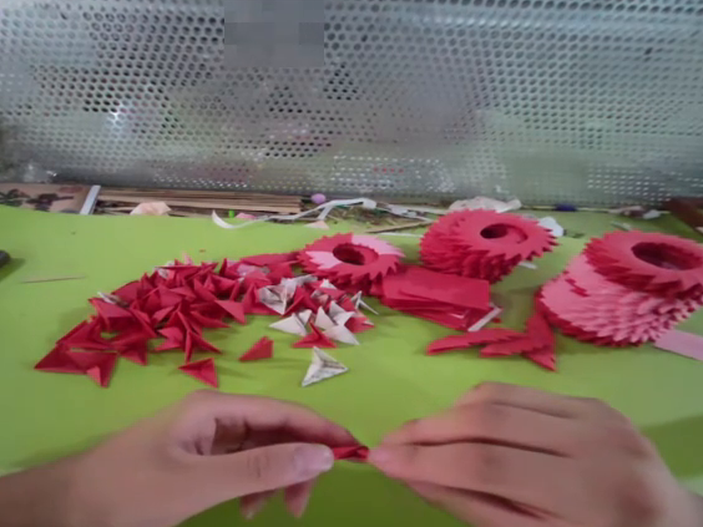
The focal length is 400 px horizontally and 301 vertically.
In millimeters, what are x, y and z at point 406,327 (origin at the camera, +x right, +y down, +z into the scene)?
(45, 74, 342)

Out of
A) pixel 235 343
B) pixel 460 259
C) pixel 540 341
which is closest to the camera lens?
pixel 235 343

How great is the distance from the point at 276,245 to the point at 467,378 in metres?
0.261

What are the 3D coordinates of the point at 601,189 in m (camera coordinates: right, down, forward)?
(0.407, -0.155, 0.742)

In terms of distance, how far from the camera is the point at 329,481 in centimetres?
16.8

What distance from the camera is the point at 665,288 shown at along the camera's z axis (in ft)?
0.991

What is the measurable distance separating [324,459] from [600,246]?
302 mm

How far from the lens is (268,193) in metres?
0.557

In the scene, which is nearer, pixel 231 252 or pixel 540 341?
pixel 540 341

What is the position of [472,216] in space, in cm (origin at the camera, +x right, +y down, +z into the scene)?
(11.4, -5.8, 41.6)

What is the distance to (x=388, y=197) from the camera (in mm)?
595

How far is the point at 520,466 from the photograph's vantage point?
0.431ft

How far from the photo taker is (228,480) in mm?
135

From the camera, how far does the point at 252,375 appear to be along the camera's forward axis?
270mm

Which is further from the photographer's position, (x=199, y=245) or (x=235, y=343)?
(x=199, y=245)

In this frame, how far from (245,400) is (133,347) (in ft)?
0.499

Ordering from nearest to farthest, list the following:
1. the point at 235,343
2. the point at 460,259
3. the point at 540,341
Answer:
the point at 235,343
the point at 540,341
the point at 460,259

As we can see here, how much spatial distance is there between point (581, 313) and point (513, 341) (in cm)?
6.5

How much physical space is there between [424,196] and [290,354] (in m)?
0.428

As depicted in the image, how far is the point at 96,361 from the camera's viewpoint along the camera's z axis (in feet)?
0.831

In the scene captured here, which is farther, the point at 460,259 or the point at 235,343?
the point at 460,259

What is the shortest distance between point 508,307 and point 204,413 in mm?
311

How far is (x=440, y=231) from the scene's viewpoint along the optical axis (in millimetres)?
406
